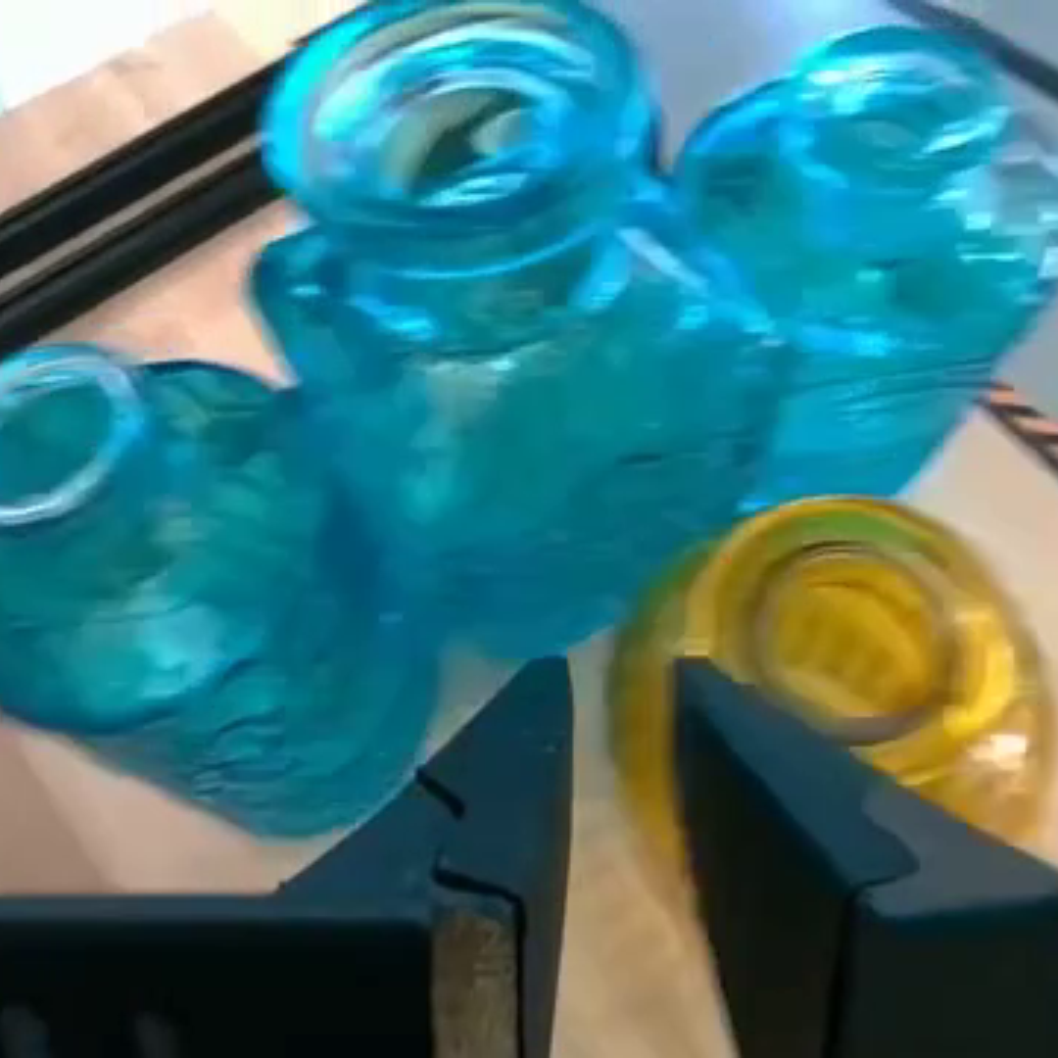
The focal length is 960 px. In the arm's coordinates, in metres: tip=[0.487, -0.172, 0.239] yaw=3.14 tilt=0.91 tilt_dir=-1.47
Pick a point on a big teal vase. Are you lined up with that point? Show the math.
Big teal vase: at (530, 354)
Going straight down, the gripper lands at: (671, 959)
Error right in the image ≈ -0.010 m
Error up in the image ≈ 0.045 m
Image right, in the arm's axes = (cos(yaw), sin(yaw)) = (cos(3.14), sin(3.14)) = (-1.000, 0.002)
Image up, in the arm's axes = (-sin(yaw), cos(yaw)) = (-0.002, -1.000)
Move = error right × image right + error up × image up = -0.010 × (-1.000, 0.002) + 0.045 × (-0.002, -1.000) = (0.010, -0.045) m
Target = tip + move = (0.487, -0.172) + (0.010, -0.045) = (0.497, -0.217) m
Distance to move = √(0.010² + (-0.045)²) = 0.046 m
Lined up (within 0.02 m)? 0.046 ≥ 0.02, so no
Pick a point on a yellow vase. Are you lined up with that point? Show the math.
Yellow vase: at (836, 603)
Going straight down, the gripper lands at: (671, 959)
Error right in the image ≈ 0.029 m
Error up in the image ≈ 0.019 m
Image right, in the arm's axes = (cos(yaw), sin(yaw)) = (cos(3.14), sin(3.14)) = (-1.000, 0.002)
Image up, in the arm's axes = (-sin(yaw), cos(yaw)) = (-0.002, -1.000)
Move = error right × image right + error up × image up = 0.029 × (-1.000, 0.002) + 0.019 × (-0.002, -1.000) = (-0.029, -0.019) m
Target = tip + move = (0.487, -0.172) + (-0.029, -0.019) = (0.458, -0.191) m
Distance to move = √((-0.029)² + (-0.019)²) = 0.035 m
Lined up (within 0.02 m)? 0.035 ≥ 0.02, so no
